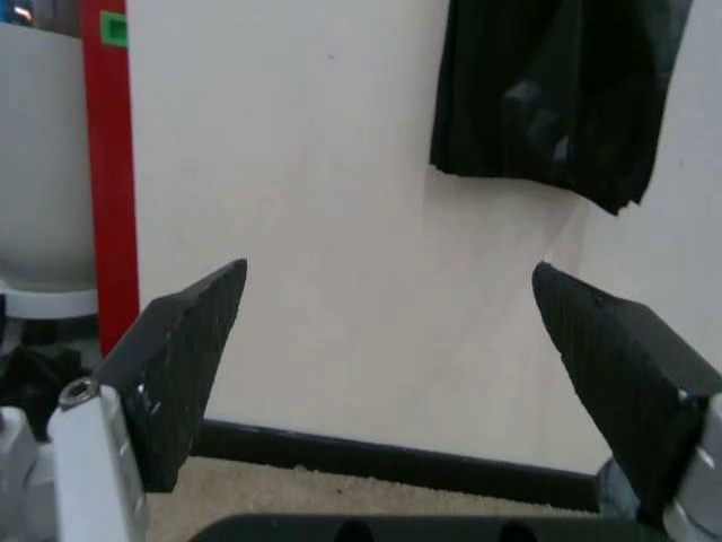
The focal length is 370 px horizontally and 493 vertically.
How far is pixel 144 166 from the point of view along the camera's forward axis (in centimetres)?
51.9

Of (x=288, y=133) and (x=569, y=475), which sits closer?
(x=288, y=133)

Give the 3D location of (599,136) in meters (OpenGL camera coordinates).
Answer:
(0.290, 0.127, -0.434)

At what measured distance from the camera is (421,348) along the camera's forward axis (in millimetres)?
567

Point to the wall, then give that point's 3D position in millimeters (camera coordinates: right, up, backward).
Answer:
(387, 270), at (43, 7, -542)

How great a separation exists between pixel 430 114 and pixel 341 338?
0.28 m

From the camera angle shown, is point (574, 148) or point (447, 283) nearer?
point (574, 148)

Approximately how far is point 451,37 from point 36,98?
0.75m

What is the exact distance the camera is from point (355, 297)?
0.55 metres

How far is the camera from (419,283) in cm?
54.6

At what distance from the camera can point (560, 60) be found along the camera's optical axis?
0.45 m

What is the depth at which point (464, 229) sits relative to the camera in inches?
20.78

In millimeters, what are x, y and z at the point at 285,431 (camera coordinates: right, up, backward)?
(-120, -193, -603)

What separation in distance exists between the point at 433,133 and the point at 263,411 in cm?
41.4

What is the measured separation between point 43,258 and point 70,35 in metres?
0.34

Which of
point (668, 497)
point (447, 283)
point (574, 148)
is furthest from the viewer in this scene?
point (447, 283)

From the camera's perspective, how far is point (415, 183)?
51.6cm

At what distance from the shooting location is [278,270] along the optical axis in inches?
21.46
